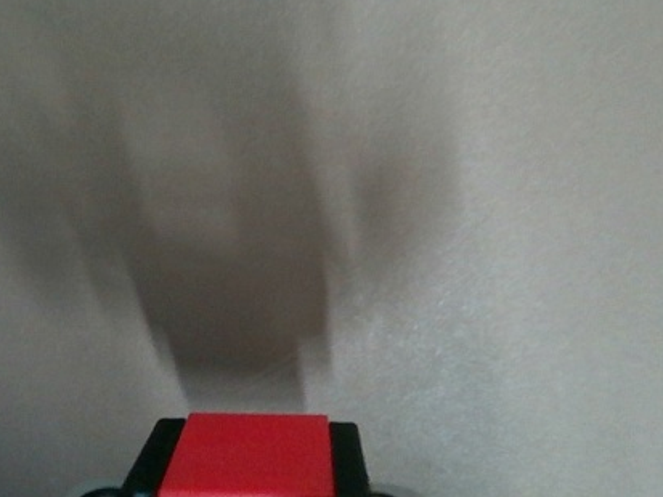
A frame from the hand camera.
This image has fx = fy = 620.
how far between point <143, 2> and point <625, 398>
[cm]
17.7 centimeters
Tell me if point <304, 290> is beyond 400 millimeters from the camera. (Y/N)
N
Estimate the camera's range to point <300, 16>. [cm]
15.8 centimeters
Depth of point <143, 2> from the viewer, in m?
0.156 meters
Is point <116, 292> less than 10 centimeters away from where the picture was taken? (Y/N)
N
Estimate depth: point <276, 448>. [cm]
12.8 centimeters
